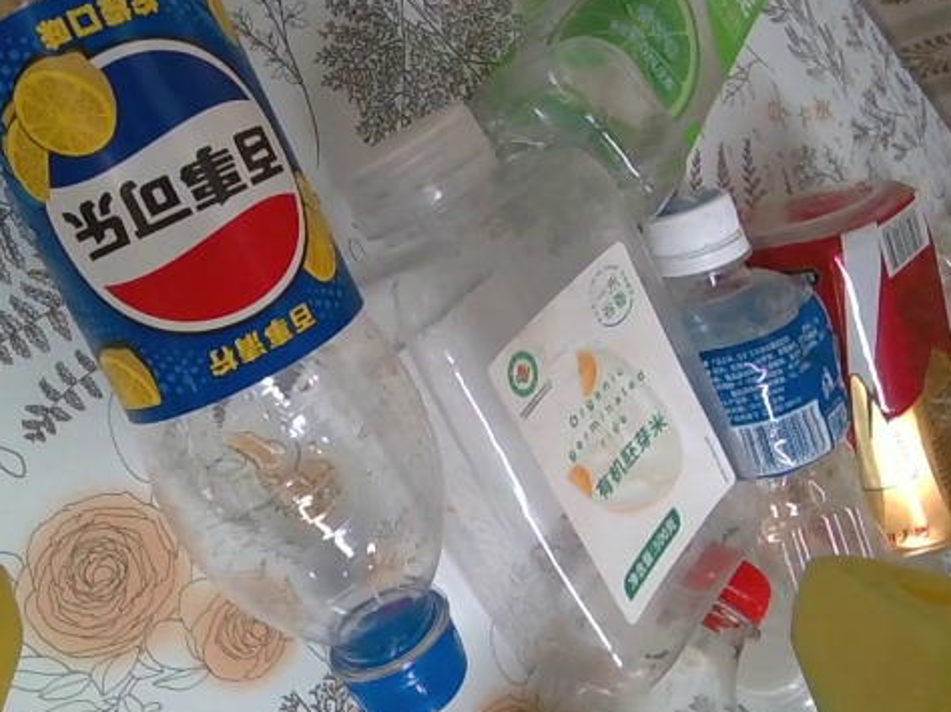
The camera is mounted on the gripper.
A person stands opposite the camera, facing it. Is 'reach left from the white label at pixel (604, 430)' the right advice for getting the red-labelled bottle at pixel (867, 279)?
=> Yes
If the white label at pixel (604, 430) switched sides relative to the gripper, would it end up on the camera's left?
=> Yes
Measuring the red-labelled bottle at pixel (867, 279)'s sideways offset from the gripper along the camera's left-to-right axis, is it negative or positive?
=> Positive
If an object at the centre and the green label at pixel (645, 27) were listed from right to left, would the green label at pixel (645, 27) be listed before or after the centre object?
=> Before
